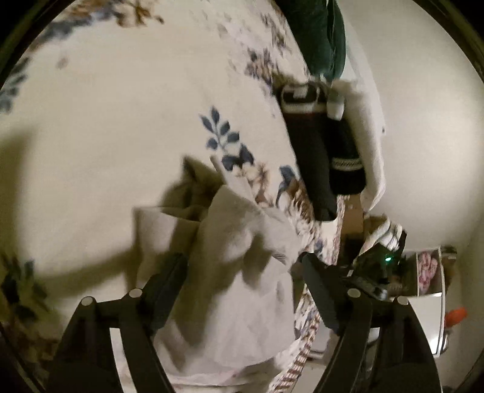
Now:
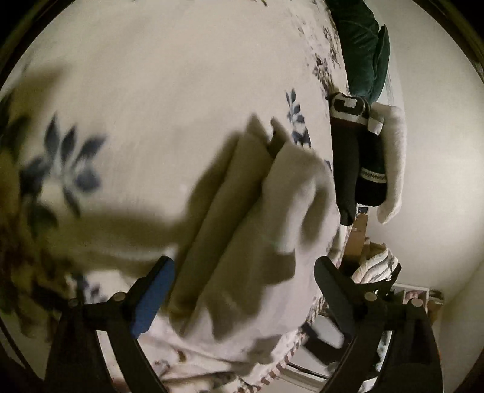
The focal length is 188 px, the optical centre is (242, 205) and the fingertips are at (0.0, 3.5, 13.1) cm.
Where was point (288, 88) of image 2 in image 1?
[205, 109]
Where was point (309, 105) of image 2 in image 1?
[244, 115]
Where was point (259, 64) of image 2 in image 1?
[150, 103]
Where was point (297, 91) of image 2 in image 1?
[220, 107]
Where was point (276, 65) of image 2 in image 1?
[180, 90]
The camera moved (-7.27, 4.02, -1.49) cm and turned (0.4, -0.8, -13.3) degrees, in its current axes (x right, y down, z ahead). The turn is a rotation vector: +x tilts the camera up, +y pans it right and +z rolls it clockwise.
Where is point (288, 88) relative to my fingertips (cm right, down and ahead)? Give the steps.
Match in image 1: (205, 109)
Lens distortion: too large to triangulate
Depth by eye: about 20.2 cm
Right of the camera: about 6.0 cm
Down from the camera: about -15.1 cm
From the fingertips = (right, down, depth) - fingertips = (6.0, -15.1, 20.2) - (0.0, 3.5, 13.1) = (6.0, -18.6, 7.1) cm
Is that point where the fingertips would close? no
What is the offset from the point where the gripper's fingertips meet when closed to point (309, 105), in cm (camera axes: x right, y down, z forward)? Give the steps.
Match in image 1: (244, 115)
Lens distortion: too large to triangulate
Depth by eye: about 25.8 cm
Right of the camera: about 10.9 cm
Down from the camera: about -16.2 cm
From the fingertips = (right, down, depth) - fingertips = (10.9, -16.2, 25.8) - (0.0, 3.5, 13.1) = (10.9, -19.7, 12.7) cm
Is that point where the fingertips would close? no
